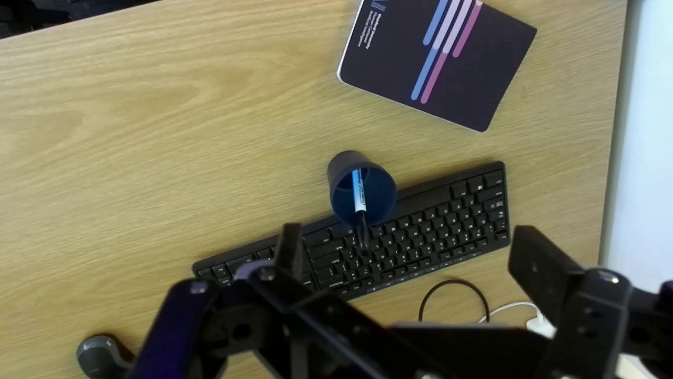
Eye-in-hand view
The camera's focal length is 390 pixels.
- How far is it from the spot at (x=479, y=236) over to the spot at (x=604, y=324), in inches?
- 21in
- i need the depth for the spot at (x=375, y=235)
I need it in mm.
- 544mm
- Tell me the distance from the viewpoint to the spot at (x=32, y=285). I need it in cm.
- 50cm
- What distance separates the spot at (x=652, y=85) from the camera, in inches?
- 20in
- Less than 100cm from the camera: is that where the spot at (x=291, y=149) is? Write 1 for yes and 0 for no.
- 1
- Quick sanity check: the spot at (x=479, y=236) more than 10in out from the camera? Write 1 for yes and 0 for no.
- 1
